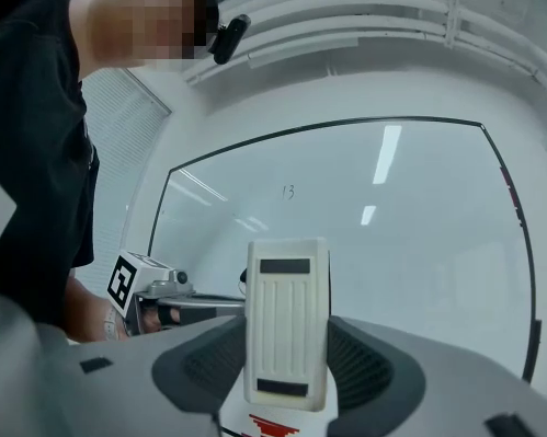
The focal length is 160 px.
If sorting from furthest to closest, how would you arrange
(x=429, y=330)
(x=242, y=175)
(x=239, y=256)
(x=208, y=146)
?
(x=208, y=146) → (x=242, y=175) → (x=239, y=256) → (x=429, y=330)

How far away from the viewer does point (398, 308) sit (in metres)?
0.237

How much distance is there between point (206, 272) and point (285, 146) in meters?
0.431

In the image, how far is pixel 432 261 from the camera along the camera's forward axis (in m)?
0.238

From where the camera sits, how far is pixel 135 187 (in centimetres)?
85.6

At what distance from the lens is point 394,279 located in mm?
260

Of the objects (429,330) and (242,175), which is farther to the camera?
(242,175)

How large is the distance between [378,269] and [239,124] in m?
1.255

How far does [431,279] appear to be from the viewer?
8.96 inches

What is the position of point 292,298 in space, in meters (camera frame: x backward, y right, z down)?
(-0.097, 0.012, 0.051)

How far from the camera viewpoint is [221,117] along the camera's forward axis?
1290 millimetres

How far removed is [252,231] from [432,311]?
1.441 feet

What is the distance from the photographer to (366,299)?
0.267 meters

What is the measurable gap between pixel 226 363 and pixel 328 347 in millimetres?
66

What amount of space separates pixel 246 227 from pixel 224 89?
1.867 m

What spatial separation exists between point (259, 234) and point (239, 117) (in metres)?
1.145

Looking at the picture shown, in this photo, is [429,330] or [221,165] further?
[221,165]

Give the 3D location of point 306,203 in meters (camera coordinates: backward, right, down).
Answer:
(-0.389, 0.078, -0.037)

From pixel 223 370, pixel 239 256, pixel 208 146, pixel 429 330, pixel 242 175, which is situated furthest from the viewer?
pixel 208 146

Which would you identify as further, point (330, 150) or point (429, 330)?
point (330, 150)

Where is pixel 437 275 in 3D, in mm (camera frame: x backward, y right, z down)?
(-224, 322, 105)

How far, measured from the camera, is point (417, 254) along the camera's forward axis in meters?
0.256

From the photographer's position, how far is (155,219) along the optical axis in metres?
0.639
